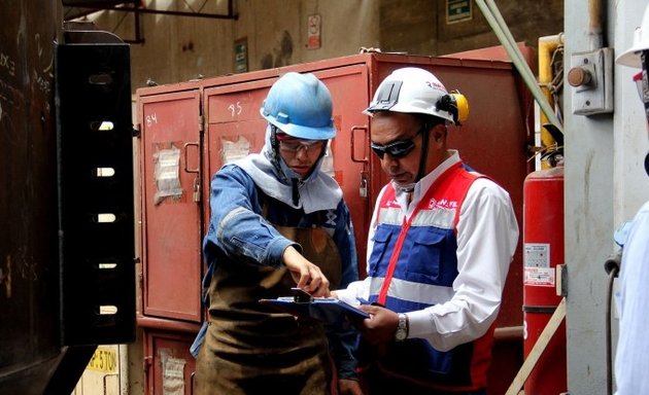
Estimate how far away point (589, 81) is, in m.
3.188
